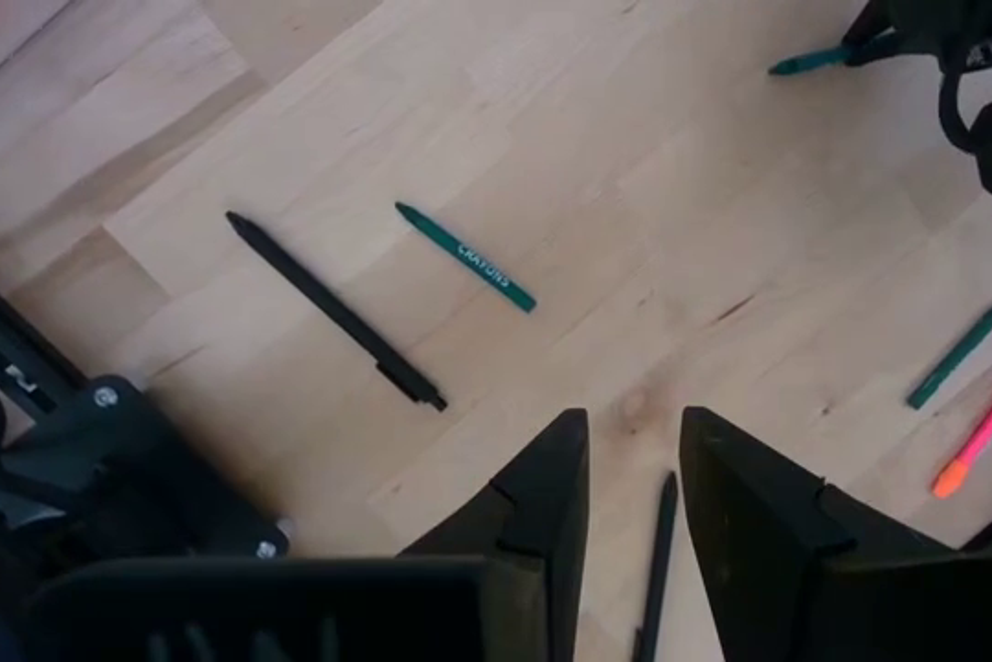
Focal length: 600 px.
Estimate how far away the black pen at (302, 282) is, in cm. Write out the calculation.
Real span ≈ 14.6 cm
Endpoints: (227, 213), (439, 409)
Span in the image = √((439 - 227)² + (409 - 213)²) = 289 px
Depth = focal length · real span / span in the image = 600 · 14.6 / 289 = 30.3 cm
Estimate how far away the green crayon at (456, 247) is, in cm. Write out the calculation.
Real span ≈ 8.9 cm
Endpoints: (398, 203), (533, 306)
Span in the image = √((533 - 398)² + (306 - 203)²) = 170 px
Depth = focal length · real span / span in the image = 600 · 8.9 / 170 = 31.4 cm
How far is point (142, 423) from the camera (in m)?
0.287
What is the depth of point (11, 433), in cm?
28.8
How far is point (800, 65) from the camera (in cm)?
32.8
